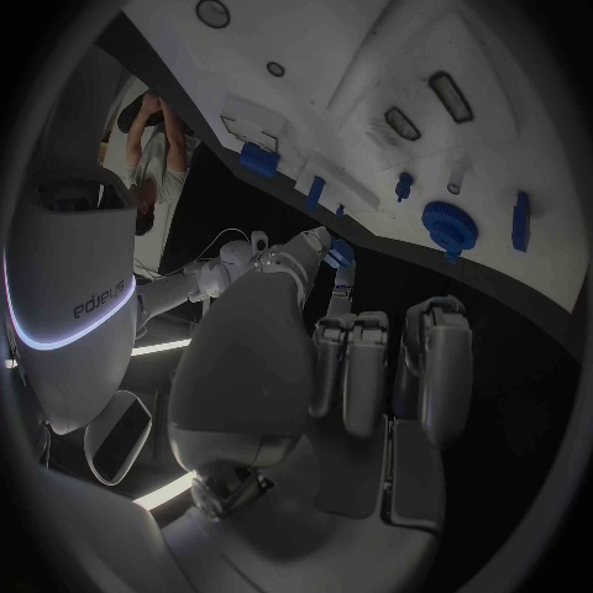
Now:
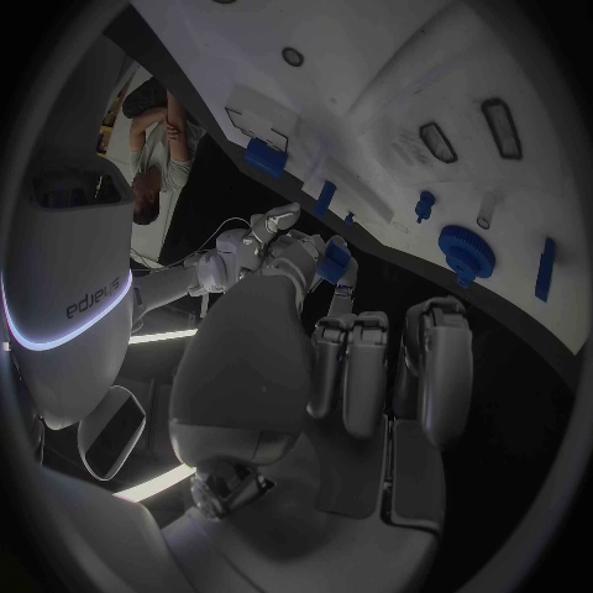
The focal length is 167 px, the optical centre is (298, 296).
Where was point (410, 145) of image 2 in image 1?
[380, 131]
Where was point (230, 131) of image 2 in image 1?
[225, 138]
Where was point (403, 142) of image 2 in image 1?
[374, 130]
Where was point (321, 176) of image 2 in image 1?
[311, 172]
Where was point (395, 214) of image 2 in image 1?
[381, 200]
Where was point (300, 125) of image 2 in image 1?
[288, 127]
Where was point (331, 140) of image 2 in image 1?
[316, 137]
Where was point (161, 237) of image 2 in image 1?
[160, 248]
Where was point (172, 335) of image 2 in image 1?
[173, 345]
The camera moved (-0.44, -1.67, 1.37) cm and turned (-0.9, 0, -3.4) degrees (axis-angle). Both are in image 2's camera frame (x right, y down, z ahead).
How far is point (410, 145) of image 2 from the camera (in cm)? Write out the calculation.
In image 1: (380, 131)
Lens distortion: too large to triangulate
Estimated depth ~ 6.8 cm
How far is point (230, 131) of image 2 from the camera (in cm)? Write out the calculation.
In image 1: (225, 138)
Lens distortion: too large to triangulate
Estimated depth ~ 21.3 cm
